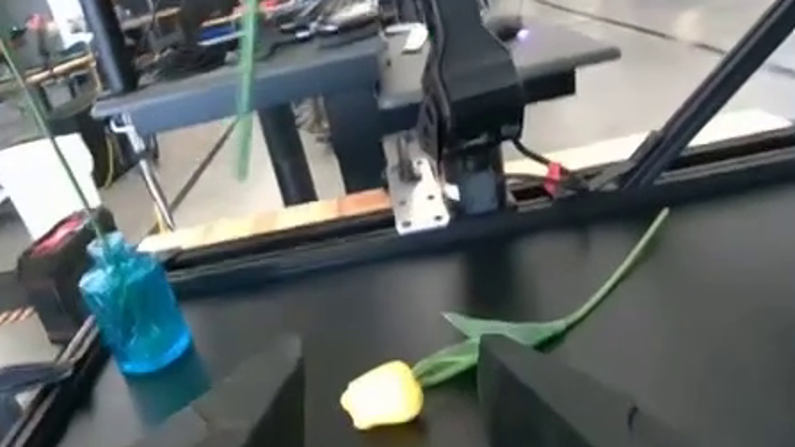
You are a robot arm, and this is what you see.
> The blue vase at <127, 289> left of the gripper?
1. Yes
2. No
1. Yes
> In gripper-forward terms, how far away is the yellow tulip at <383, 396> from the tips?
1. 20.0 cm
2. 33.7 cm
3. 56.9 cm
1. 20.0 cm
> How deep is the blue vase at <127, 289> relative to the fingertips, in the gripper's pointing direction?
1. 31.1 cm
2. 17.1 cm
1. 31.1 cm
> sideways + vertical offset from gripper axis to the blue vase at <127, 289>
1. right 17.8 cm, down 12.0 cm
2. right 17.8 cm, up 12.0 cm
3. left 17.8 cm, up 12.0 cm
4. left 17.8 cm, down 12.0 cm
4. left 17.8 cm, down 12.0 cm
